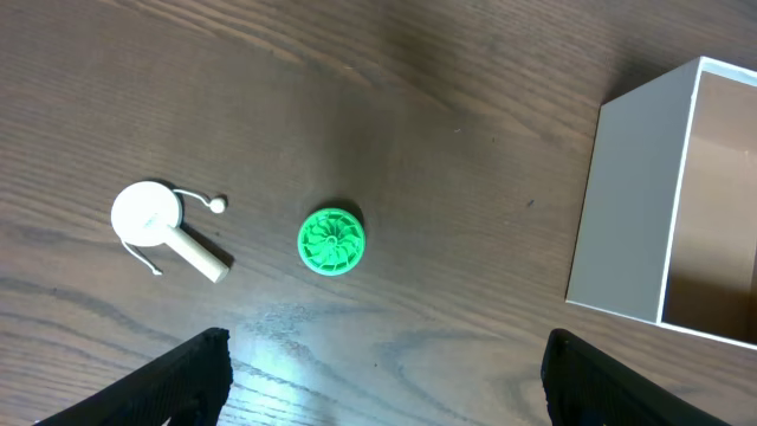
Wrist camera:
Could you tell me the width of the green round toy in centimetres? Roughly is fine. -> 5
the depth at the box in centimetres? Roughly is fine. -> 25
What's the distance from my viewpoint to the green round toy in centimetres? Roughly is fine. -> 30
